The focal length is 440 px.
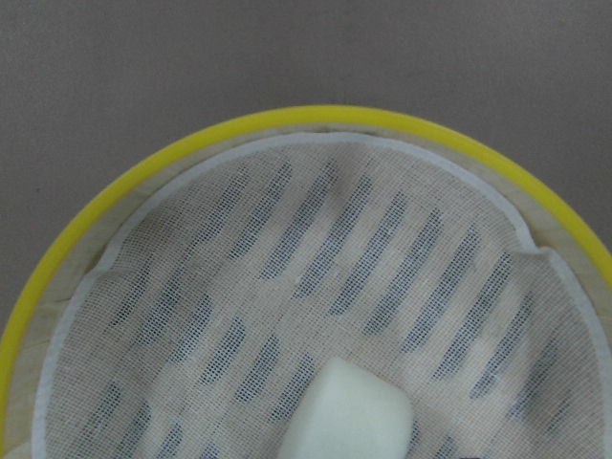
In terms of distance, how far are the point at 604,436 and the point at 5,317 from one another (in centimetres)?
25.6

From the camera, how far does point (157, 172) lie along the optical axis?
0.150 metres

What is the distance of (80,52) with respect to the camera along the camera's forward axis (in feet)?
0.702

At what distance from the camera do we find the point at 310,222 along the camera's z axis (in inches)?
7.09

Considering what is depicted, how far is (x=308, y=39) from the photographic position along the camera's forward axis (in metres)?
0.208

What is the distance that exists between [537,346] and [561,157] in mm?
87

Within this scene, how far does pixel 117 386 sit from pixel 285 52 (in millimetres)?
163

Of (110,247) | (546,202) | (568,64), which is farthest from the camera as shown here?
(568,64)

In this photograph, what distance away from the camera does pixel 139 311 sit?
0.179 meters

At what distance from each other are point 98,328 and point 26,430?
4.1cm

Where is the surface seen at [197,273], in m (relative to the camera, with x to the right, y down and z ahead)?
(-0.044, 0.017, 0.181)

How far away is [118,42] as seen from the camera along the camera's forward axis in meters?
0.213

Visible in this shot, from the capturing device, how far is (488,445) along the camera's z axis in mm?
172

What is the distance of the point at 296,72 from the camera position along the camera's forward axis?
0.207 meters

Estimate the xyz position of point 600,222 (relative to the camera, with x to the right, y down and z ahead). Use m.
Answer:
(0.130, -0.004, 0.196)

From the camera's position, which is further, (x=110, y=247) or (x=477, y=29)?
(x=477, y=29)

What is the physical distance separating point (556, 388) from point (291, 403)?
3.97 inches

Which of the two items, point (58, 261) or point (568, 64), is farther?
point (568, 64)

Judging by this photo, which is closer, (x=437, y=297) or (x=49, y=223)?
(x=437, y=297)

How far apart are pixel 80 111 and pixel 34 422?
13.8cm

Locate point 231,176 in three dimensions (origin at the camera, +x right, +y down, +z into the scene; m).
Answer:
(-0.029, -0.021, 0.171)

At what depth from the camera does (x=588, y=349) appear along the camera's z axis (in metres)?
0.159

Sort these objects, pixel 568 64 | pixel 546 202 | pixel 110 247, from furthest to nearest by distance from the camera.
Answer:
pixel 568 64 → pixel 110 247 → pixel 546 202
